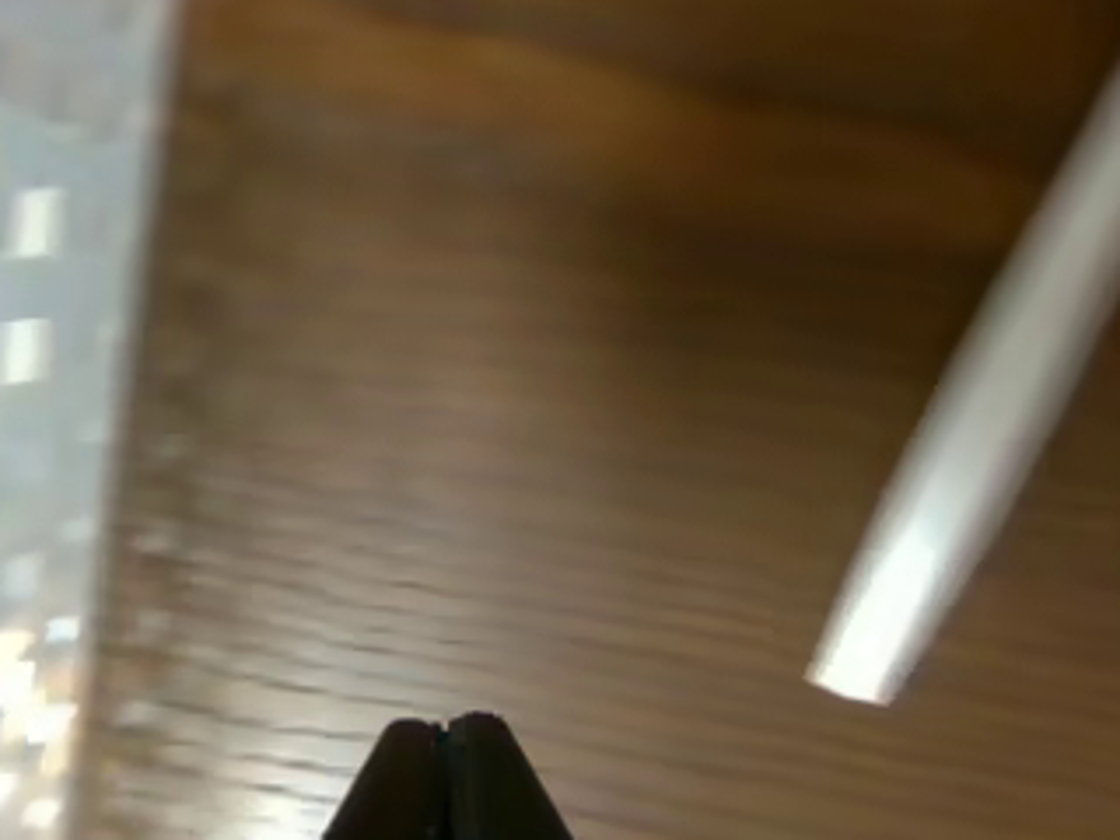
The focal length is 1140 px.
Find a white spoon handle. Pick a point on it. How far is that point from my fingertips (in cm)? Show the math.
Where the fingertips would meet: at (424, 807), depth: about 9.5 cm
White spoon handle: at (1002, 397), depth: about 15.8 cm
Ahead = object depth - fingertip depth = 15.8 - 9.5 = 6.3 cm
Right of the fingertips: about 8.0 cm
Down from the fingertips: about -3.4 cm
Distance = sqrt(ahead^2 + right^2 + down^2) = sqrt(6.3^2 + 8.0^2 + (-3.4)^2) = 10.7 cm
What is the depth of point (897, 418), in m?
0.159
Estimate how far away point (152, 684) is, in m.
0.172
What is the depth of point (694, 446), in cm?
16.2
